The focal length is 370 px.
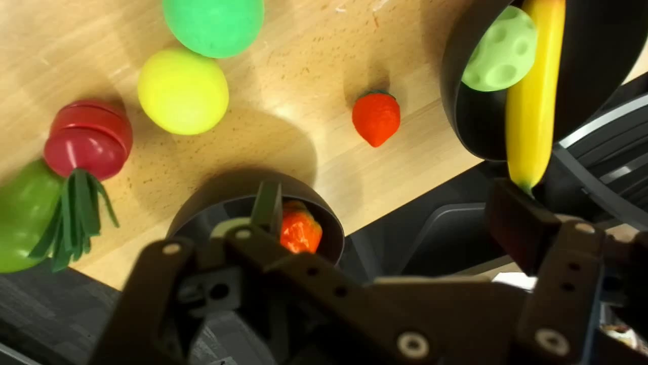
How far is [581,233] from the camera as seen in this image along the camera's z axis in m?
0.110

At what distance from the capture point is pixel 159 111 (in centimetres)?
24.0

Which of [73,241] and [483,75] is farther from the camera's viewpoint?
[483,75]

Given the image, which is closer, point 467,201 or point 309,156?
point 309,156

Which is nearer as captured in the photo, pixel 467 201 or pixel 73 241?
pixel 73 241

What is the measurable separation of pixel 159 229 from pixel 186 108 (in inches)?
7.26

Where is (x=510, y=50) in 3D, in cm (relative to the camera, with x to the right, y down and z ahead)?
(13.5, -9.8, 27.1)

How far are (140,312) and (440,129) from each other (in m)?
0.355

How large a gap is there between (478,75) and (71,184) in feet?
0.967

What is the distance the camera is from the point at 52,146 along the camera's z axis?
0.782 feet

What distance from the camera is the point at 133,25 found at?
0.250 meters

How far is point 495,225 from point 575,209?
1.401 metres

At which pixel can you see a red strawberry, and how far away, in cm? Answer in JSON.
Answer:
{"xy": [375, 119], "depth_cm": 31.6}

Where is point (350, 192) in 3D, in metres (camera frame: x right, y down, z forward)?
(0.028, 0.009, 0.413)

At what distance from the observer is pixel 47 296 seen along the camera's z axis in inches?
61.51

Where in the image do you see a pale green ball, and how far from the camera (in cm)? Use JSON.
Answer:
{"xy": [503, 52], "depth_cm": 27.2}

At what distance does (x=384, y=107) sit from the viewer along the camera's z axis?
31.5 centimetres

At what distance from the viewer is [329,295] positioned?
81 mm

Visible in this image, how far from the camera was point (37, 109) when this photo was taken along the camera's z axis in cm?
26.9
